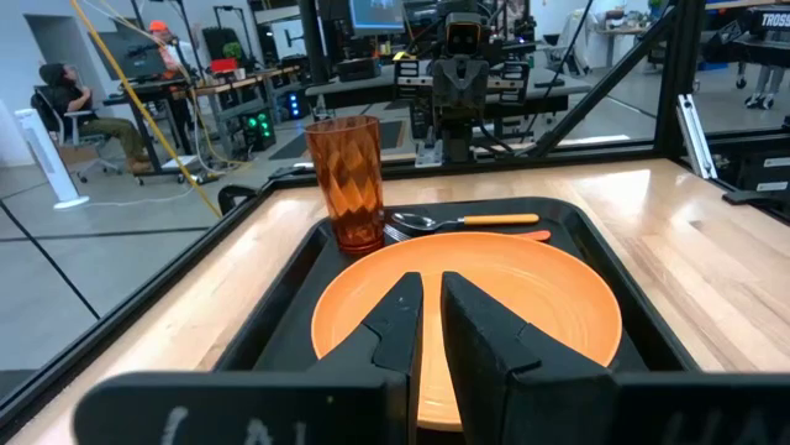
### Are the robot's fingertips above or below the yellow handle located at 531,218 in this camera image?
below

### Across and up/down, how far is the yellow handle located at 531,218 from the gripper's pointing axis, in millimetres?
161mm right, 111mm down

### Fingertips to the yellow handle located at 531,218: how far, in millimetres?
439mm

